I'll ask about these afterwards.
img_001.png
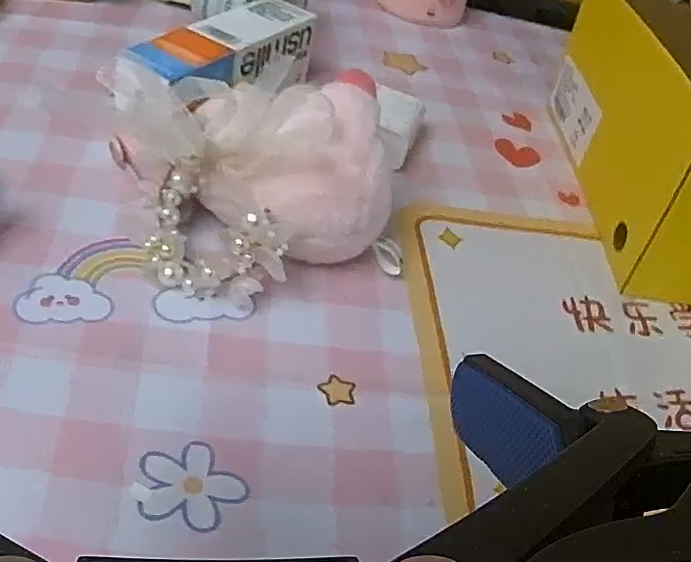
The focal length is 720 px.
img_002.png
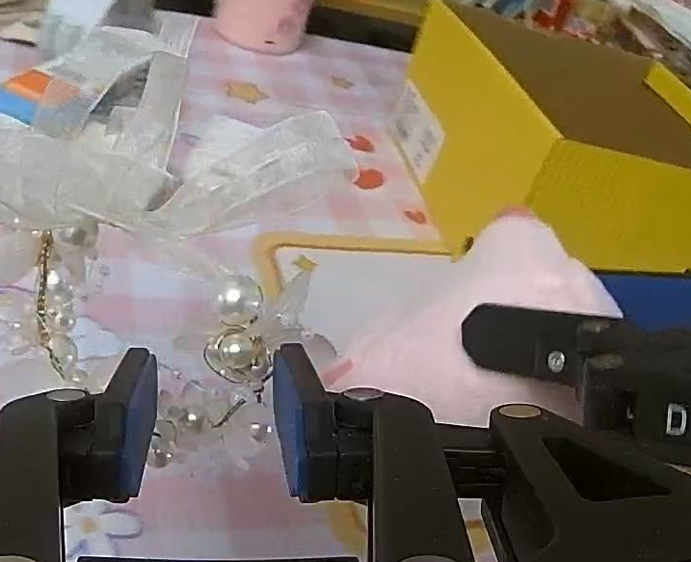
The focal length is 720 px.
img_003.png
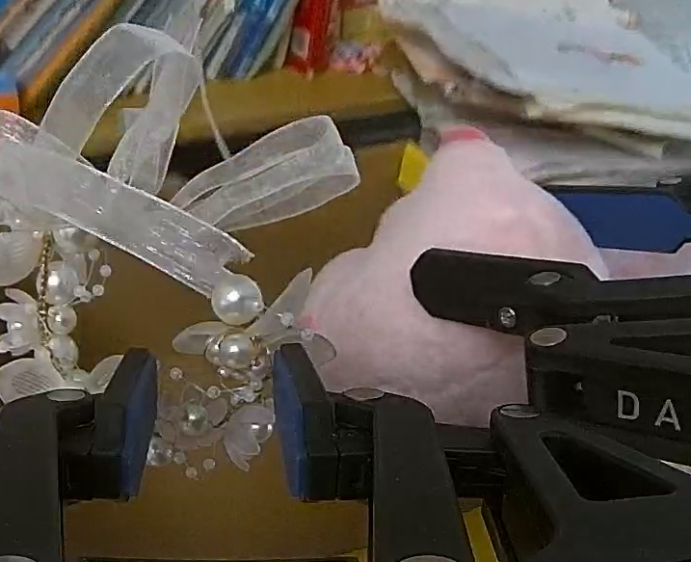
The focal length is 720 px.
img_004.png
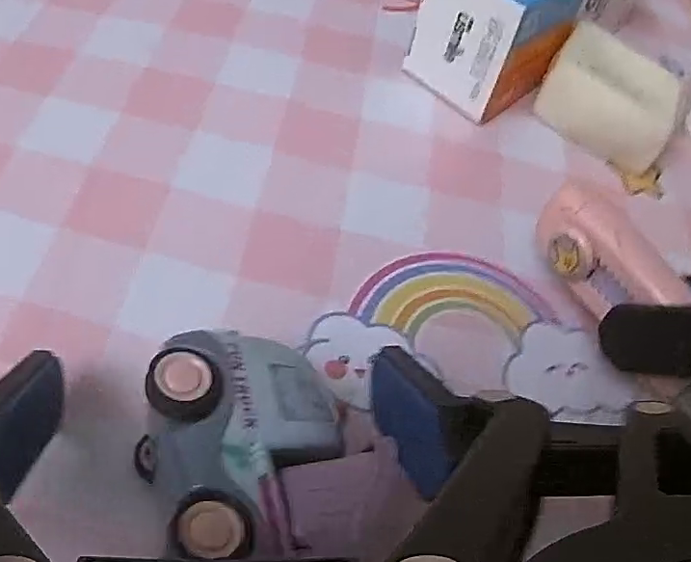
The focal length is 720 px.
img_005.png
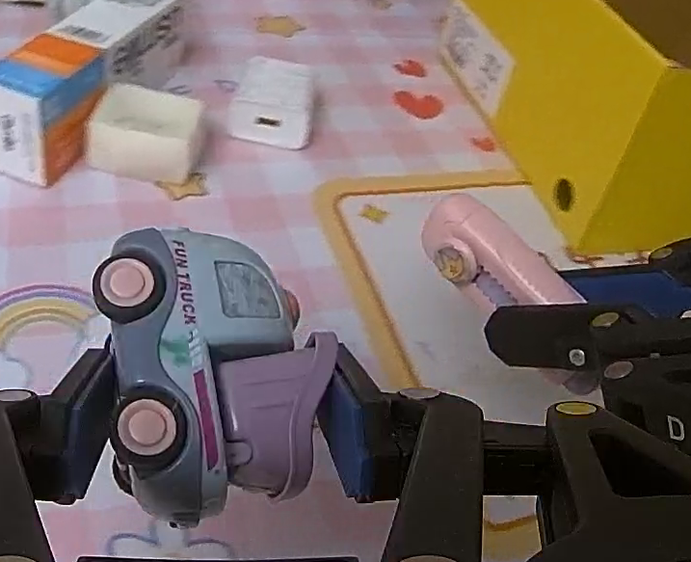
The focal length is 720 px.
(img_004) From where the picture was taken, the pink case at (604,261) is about 19.8 centimeters away.
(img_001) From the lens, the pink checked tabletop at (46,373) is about 27.6 centimeters away.
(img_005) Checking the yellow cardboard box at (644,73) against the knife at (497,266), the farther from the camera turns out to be the yellow cardboard box.
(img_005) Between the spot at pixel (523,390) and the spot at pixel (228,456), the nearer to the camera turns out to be the spot at pixel (228,456).
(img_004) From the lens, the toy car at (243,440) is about 12.7 centimeters away.
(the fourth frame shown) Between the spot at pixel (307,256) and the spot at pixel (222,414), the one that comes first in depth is the spot at pixel (222,414).
